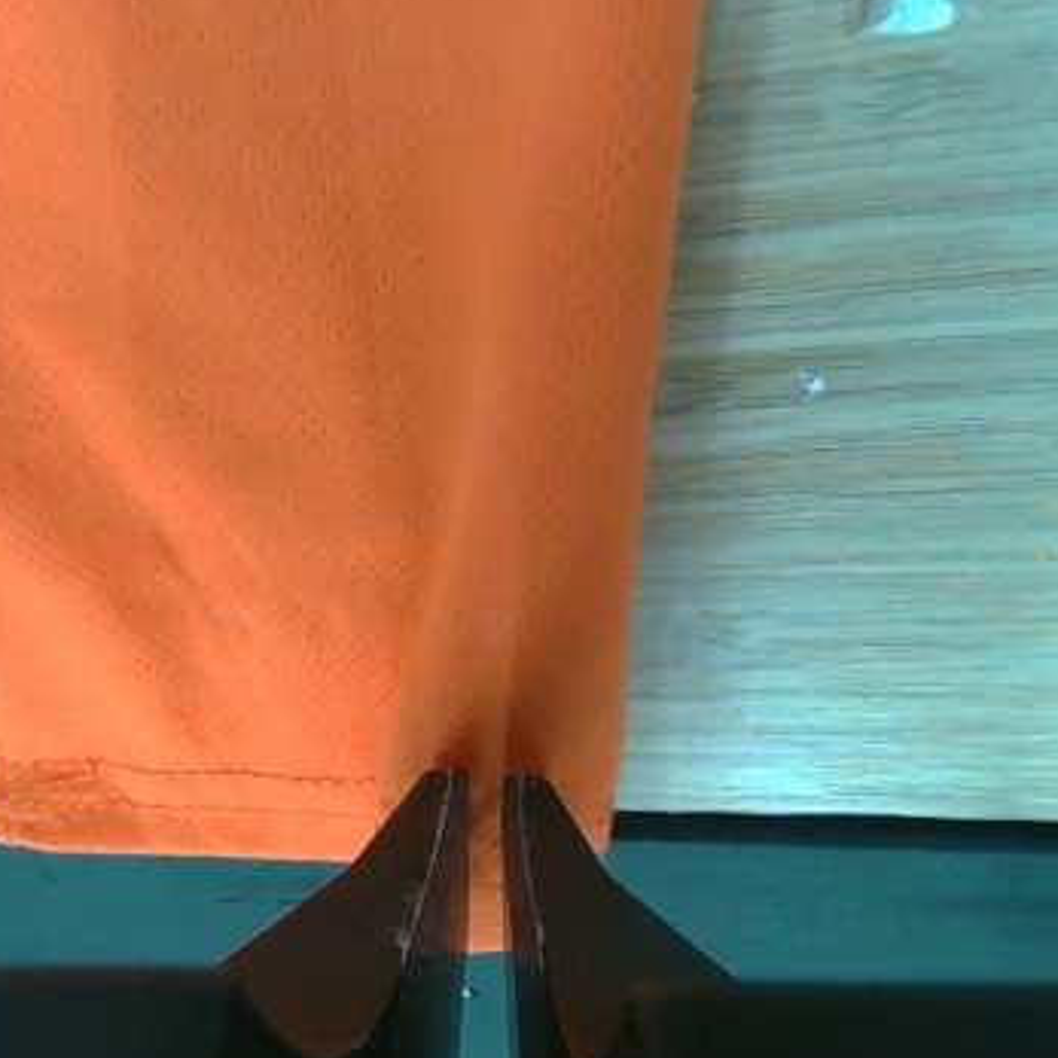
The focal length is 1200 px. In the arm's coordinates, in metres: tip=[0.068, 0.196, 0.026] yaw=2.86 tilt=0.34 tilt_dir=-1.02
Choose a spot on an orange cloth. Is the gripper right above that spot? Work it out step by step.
Orange cloth: pixel (92, 355)
Where the gripper would land: (481, 795)
Gap right in the image: about -0.051 m
Gap up in the image: about 0.048 m
Image right, in the arm's axes = (cos(yaw), sin(yaw)) = (cos(2.86), sin(2.86)) = (-0.961, 0.278)
Image up, in the arm's axes = (-sin(yaw), cos(yaw)) = (-0.278, -0.961)
Move = gap right * image right + gap up * image up = -0.051 * (-0.961, 0.278) + 0.048 * (-0.278, -0.961) = (0.036, -0.060) m
Goal = tip + move = (0.068, 0.196) + (0.036, -0.060) = (0.104, 0.136) m
Distance to move = sqrt(0.036^2 + (-0.060)^2) = 0.070 m
Lined up (within 0.02 m)? 0.070 >= 0.02, so no
